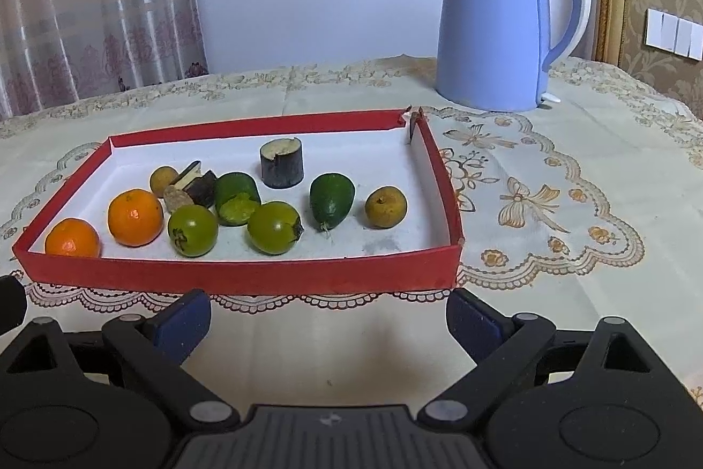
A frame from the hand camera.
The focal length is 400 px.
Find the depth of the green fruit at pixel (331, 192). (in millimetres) I'd estimate 274 millimetres.
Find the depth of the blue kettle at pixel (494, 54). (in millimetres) I'd estimate 426 millimetres.
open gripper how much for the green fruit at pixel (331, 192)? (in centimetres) That'd be about 3.0 centimetres.
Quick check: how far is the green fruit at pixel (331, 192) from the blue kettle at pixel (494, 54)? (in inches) That's roughly 11.7 inches.
